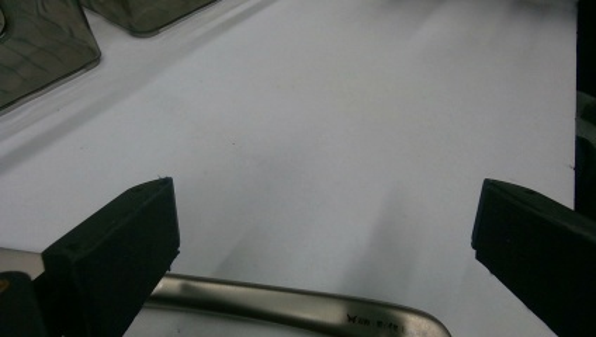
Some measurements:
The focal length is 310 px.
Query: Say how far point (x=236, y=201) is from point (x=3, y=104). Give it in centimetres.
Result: 12.1
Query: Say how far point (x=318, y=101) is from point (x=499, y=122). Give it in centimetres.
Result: 11.9
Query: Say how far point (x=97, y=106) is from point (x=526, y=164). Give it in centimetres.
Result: 23.9
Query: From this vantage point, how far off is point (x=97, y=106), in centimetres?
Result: 15.7
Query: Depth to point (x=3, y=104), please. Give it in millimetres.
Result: 144
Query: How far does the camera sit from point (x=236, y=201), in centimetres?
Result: 13.6
